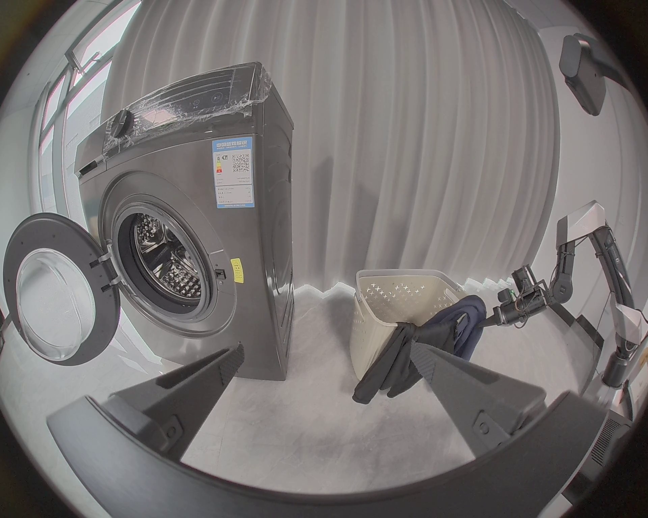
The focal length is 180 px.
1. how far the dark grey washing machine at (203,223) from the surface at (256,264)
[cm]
13 centimeters
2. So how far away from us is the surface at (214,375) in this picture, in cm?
7 centimeters
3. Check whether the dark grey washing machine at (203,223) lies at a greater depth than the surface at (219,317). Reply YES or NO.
NO
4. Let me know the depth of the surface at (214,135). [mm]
207 millimeters
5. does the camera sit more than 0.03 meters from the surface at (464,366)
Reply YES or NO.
YES
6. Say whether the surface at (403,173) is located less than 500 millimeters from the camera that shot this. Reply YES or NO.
NO
